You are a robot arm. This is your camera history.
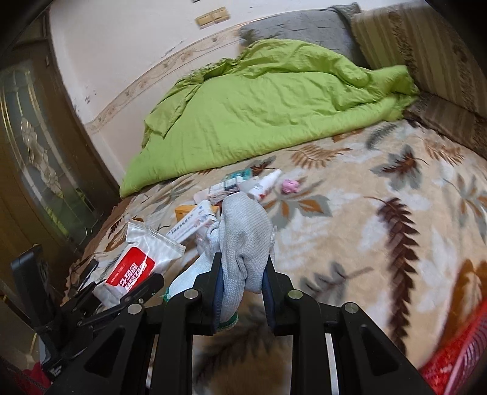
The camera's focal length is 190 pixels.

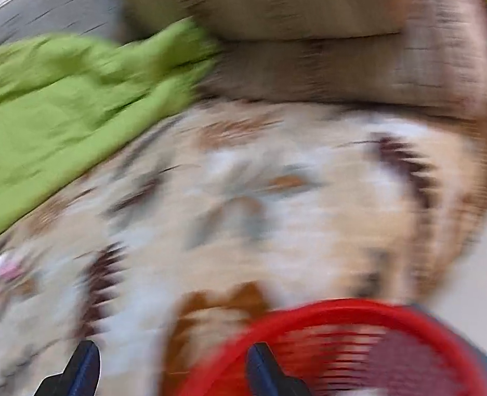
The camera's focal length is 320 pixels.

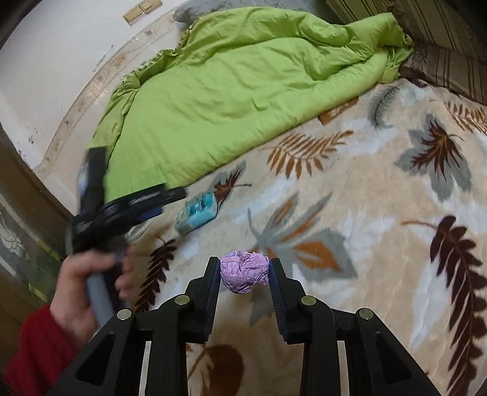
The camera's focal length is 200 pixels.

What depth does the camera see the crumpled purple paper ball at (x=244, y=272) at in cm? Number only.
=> 10.8
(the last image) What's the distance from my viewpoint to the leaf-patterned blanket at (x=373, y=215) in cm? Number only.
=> 16.5
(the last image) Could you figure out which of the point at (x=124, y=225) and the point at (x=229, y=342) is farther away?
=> point at (x=124, y=225)
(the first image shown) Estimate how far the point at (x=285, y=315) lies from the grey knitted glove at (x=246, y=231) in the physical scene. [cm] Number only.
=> 5.1
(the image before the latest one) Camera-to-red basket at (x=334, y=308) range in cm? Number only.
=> 20.5
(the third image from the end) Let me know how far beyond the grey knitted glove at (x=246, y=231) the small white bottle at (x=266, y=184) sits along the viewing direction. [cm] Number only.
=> 26.1
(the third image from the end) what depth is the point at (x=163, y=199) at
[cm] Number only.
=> 56.8
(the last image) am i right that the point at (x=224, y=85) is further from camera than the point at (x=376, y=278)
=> Yes
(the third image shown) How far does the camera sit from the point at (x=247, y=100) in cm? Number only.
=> 43.1
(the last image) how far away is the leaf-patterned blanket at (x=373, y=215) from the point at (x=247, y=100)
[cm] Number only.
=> 38.6
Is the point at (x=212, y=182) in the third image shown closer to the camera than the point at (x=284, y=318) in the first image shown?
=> No
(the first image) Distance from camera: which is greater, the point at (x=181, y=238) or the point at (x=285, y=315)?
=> point at (x=181, y=238)
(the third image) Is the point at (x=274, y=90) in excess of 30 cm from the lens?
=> Yes
